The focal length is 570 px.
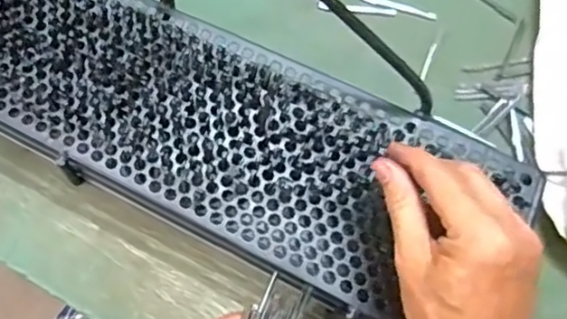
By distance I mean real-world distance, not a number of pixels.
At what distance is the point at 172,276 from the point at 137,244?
3.8cm

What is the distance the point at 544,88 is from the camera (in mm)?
531

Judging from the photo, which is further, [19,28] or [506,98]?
[506,98]

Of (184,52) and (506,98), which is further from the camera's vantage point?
(506,98)

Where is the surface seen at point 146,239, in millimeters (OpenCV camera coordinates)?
(-109, 63, 447)

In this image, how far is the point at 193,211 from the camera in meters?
0.391

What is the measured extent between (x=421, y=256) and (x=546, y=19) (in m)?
0.325

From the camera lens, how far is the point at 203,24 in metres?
0.437

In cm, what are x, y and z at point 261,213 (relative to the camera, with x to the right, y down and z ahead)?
(-1.7, 3.6, 39.8)

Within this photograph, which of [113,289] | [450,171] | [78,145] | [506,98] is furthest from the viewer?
[506,98]

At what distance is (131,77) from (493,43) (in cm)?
32.9

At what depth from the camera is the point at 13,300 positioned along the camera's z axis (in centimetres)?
102.2

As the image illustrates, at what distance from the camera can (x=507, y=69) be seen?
540mm

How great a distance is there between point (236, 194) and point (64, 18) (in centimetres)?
18.9

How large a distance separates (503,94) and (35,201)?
1.317ft

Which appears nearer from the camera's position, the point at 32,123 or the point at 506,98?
the point at 32,123

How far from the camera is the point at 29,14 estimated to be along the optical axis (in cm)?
41.1

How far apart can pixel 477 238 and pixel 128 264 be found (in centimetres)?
25.4

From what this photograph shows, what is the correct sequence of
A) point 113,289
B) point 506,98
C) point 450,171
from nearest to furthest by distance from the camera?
1. point 450,171
2. point 113,289
3. point 506,98

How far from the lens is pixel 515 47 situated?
21.58 inches

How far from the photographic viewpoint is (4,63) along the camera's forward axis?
39.6cm

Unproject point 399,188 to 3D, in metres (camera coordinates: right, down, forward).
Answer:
(0.063, 0.015, 0.348)

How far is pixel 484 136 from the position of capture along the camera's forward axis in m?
0.514
